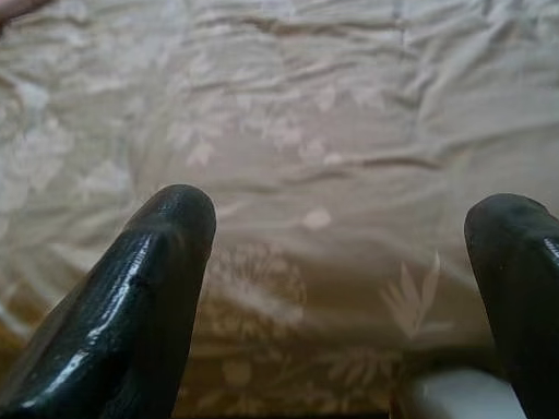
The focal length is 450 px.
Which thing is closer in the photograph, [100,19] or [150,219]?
[150,219]

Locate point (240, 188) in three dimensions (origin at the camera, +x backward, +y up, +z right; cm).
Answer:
(-36.8, 1.8, -3.2)

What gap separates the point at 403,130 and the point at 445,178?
60mm

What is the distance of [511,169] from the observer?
321mm

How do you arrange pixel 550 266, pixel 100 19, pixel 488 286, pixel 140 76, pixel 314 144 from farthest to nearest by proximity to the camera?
pixel 100 19 > pixel 140 76 > pixel 314 144 > pixel 488 286 > pixel 550 266

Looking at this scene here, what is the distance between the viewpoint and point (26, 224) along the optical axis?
1.305ft

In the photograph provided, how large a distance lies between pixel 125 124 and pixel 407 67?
0.934ft

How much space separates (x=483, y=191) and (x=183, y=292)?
0.291 metres

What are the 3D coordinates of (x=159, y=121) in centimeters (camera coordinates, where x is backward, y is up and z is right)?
(-43.6, 8.7, -11.8)

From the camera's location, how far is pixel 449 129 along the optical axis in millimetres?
354

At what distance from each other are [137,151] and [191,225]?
35.8 cm

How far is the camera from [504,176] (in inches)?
12.57

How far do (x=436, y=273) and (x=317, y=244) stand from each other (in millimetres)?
87

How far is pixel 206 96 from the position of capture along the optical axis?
0.443 m

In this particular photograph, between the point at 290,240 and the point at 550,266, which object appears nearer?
the point at 550,266

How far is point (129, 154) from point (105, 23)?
0.252 m

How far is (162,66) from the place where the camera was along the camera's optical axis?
0.488 metres

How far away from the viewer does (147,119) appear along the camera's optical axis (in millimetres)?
443

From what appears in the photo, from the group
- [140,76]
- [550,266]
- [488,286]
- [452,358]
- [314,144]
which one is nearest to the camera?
[550,266]

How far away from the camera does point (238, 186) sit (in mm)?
370

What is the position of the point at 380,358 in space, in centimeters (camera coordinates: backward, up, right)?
(-34.1, -11.6, 7.9)

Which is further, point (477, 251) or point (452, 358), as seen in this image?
point (452, 358)

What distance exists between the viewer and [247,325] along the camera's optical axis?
1.094 ft
